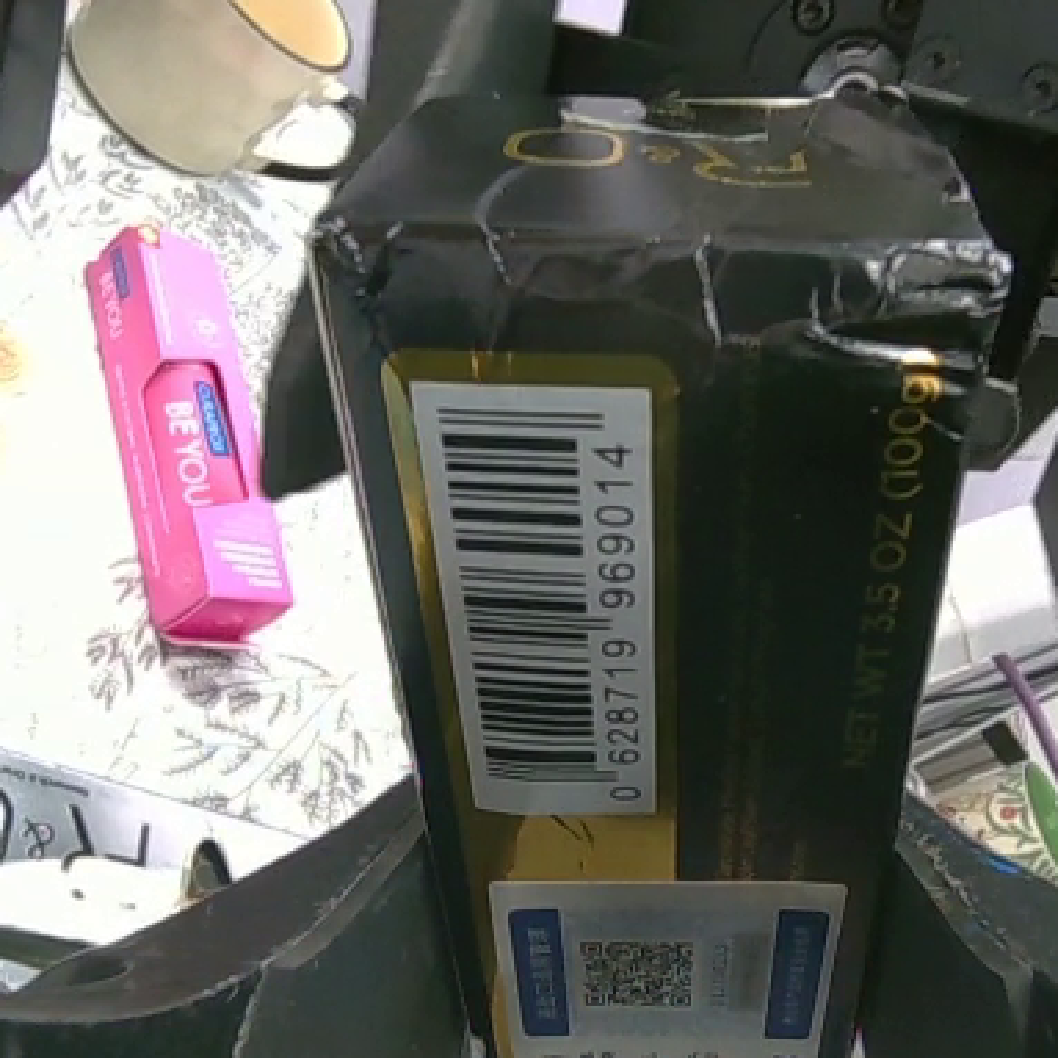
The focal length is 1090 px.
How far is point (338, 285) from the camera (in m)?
0.072
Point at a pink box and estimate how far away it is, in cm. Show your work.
Location: (183, 410)
Endpoints: (145, 227), (229, 644)
Apparent size = sqrt((229 - 145)^2 + (644 - 227)^2) = 425 px
Actual size ≈ 16.5 cm
Distance from the camera = focal length * actual size / apparent size = 1090 * 16.5 / 425 = 42.3 cm
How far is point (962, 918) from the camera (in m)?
0.086
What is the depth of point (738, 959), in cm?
11.0
